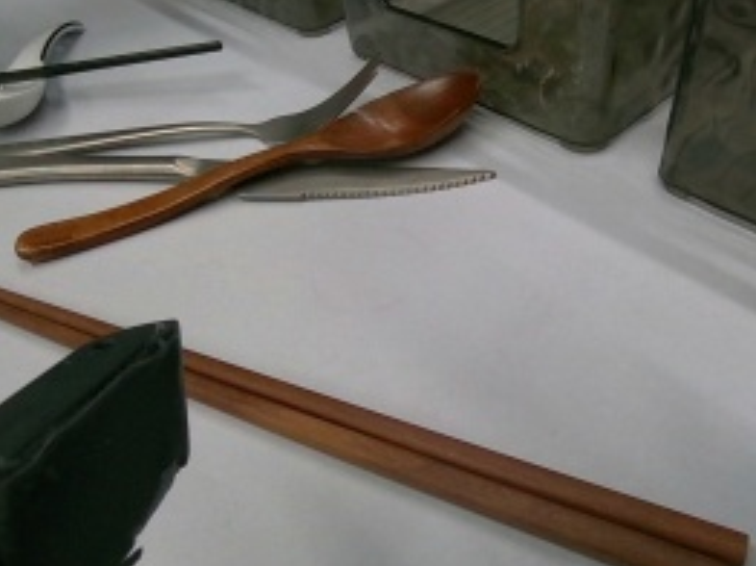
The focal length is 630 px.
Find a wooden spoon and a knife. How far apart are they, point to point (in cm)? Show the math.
Wooden spoon: at (402, 122), depth ≈ 23.8 cm
Knife: at (321, 183), depth ≈ 23.8 cm
Gap in the image plane ≈ 3.8 cm
Depth gap = 23.8 - 23.8 = 0.0 cm
Total distance = sqrt(gap in the image plane^2 + depth gap^2) = sqrt(3.8^2 + 0.0^2) = 3.8 cm
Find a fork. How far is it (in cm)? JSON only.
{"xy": [278, 128], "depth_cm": 26.7}
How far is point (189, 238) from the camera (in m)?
0.228
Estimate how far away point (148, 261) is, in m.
0.222
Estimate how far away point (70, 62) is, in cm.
32.0
